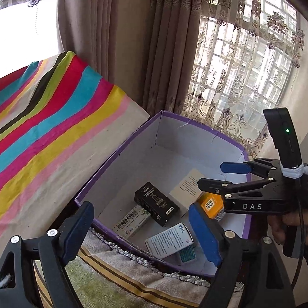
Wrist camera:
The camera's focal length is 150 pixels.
Could you check which is nearer to the camera, the green-and-tan cushion at pixel [119, 284] or the striped cloth at pixel [31, 132]?
a) the striped cloth
b) the green-and-tan cushion
=> b) the green-and-tan cushion
Could you check which is nearer to the camera, the spot at pixel [85, 214] or the spot at pixel [103, 134]?
a) the spot at pixel [85, 214]
b) the spot at pixel [103, 134]
=> a) the spot at pixel [85, 214]
Could you check which is nearer to the camera, the spot at pixel [193, 257] or the spot at pixel [81, 49]?
a) the spot at pixel [193, 257]
b) the spot at pixel [81, 49]
=> a) the spot at pixel [193, 257]
Could you check which is nearer to the camera, the spot at pixel [92, 250] or the white medicine box at pixel [168, 240]?
a) the white medicine box at pixel [168, 240]
b) the spot at pixel [92, 250]
=> b) the spot at pixel [92, 250]
Could you check which is nearer to the camera, the spot at pixel [56, 235] or the spot at pixel [110, 165]?
a) the spot at pixel [110, 165]
b) the spot at pixel [56, 235]
=> b) the spot at pixel [56, 235]
What's the distance between the spot at pixel [81, 49] and the striped cloth at pixel [31, 132]?
a) 14.9 cm
b) 30.9 cm
=> b) 30.9 cm
